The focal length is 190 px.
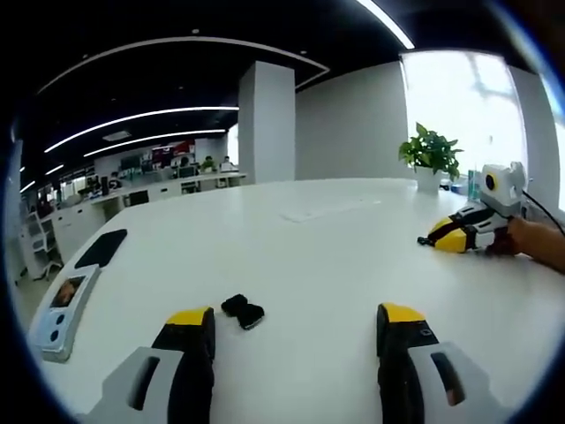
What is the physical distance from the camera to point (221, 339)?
0.322 ft

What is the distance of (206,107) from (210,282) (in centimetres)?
516.1

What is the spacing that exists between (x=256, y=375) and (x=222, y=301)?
0.237 feet

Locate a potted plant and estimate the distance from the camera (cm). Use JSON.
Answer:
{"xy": [429, 157], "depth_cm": 66.2}

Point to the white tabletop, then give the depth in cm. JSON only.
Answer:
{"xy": [318, 256], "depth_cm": 20.8}

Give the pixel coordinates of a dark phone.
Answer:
(100, 249)

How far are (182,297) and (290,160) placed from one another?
3015 mm

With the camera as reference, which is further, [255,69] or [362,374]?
[255,69]

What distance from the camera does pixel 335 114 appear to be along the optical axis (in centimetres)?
275.6

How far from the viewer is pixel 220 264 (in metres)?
0.190

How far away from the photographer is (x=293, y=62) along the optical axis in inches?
90.12

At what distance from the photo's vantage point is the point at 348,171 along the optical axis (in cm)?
284.7

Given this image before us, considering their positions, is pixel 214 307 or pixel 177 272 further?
pixel 177 272

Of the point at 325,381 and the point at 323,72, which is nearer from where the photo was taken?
the point at 325,381

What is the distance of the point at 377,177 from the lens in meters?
2.433

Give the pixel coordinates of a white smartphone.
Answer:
[56, 305]

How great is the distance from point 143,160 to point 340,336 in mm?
5464

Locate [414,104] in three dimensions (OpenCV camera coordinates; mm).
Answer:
(1621, -1559, 1683)

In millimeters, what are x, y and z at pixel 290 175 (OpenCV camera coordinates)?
(-18, -791, 3022)

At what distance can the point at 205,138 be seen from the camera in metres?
5.035

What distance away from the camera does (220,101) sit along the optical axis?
3.668 m
